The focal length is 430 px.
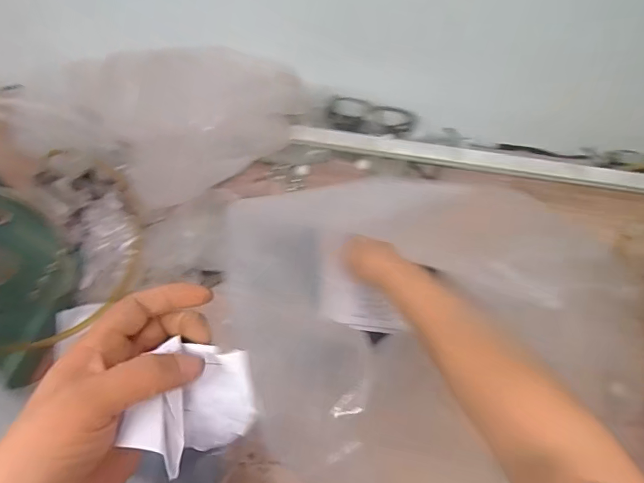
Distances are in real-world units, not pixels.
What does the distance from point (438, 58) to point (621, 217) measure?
472 millimetres

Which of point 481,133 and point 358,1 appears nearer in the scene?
point 358,1

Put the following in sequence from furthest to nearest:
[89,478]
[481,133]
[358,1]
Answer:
1. [481,133]
2. [358,1]
3. [89,478]

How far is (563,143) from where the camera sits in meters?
0.88

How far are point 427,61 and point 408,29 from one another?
69 millimetres

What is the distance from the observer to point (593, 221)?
0.85m

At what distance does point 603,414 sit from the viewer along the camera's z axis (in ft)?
2.40

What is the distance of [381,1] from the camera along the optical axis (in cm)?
78.6

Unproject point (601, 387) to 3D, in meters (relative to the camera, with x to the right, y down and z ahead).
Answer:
(0.488, 0.254, 0.751)

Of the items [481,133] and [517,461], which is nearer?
[517,461]

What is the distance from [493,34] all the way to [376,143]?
294mm

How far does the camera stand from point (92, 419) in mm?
202

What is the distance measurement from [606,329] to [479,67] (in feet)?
1.81

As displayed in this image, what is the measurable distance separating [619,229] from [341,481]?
2.325ft

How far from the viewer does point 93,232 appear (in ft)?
2.47

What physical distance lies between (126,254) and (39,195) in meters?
0.20

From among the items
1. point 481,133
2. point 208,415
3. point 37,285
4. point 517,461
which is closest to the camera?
point 208,415

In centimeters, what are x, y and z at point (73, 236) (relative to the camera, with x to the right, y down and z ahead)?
(-43.8, -0.9, 75.9)

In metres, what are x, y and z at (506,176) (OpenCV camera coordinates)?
(0.355, -0.126, 0.831)

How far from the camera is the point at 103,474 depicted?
22.0cm

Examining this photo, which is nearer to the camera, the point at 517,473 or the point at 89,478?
the point at 89,478

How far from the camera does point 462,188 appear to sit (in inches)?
33.49

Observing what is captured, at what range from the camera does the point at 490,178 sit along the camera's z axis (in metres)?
0.83
